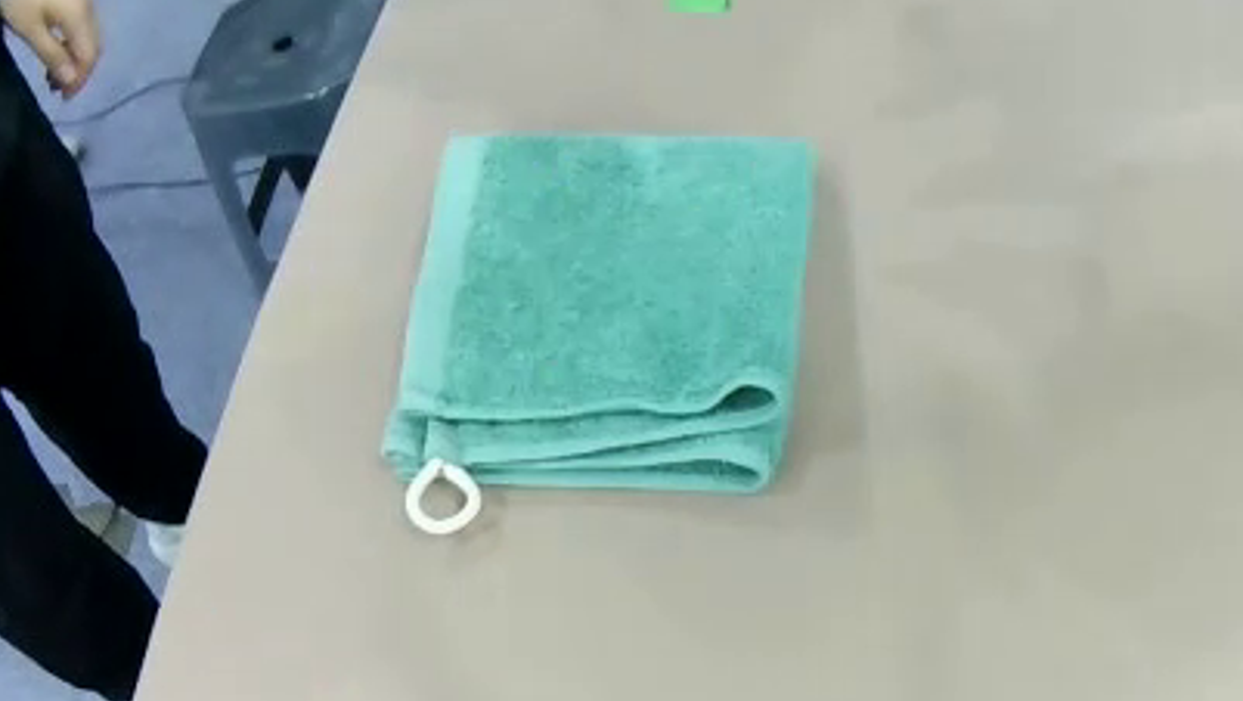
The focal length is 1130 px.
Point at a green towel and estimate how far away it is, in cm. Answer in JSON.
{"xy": [606, 317], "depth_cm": 49.3}
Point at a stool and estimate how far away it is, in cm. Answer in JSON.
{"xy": [280, 54], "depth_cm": 136.3}
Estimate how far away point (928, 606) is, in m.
0.414
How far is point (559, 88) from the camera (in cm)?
57.4
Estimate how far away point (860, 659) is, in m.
0.408
